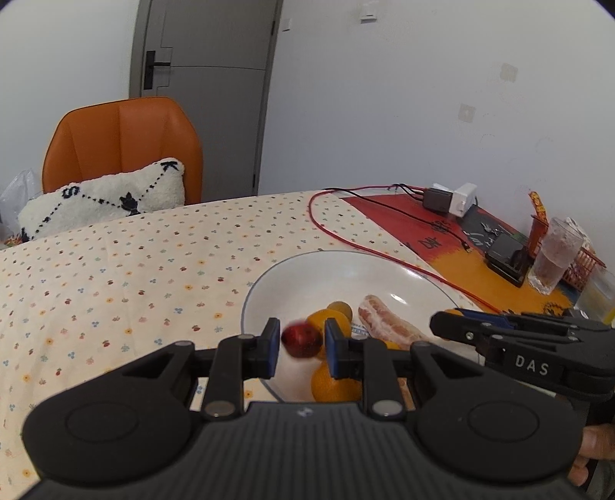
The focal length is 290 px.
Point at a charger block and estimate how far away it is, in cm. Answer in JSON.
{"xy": [450, 198], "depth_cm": 54.7}
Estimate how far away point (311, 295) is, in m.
0.284
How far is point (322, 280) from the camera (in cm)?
29.5
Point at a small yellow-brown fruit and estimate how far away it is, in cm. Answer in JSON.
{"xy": [341, 308], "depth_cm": 24.5}
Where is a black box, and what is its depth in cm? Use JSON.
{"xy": [507, 258], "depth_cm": 42.4}
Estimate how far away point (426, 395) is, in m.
0.071
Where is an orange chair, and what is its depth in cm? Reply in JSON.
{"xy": [123, 142], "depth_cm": 66.5}
